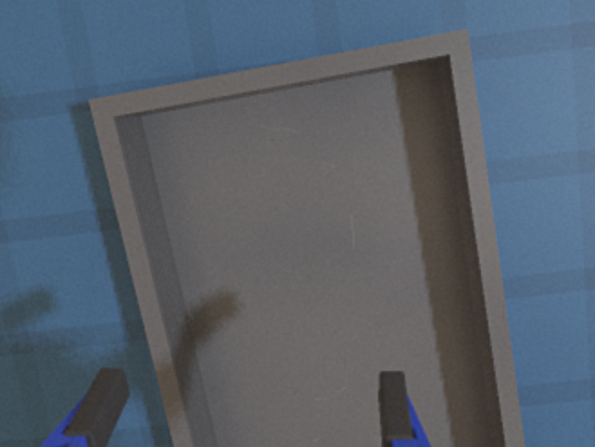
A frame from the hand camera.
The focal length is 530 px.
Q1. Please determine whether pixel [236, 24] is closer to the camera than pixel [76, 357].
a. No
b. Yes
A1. b.

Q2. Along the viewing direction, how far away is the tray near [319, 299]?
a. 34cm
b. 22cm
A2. b.

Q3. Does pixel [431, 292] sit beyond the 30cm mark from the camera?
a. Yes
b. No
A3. b.

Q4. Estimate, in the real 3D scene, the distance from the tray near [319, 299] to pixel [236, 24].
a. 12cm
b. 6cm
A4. a.

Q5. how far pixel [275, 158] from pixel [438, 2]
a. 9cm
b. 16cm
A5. a.

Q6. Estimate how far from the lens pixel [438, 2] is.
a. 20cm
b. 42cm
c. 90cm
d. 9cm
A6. a.

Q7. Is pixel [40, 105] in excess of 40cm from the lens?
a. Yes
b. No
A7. b.

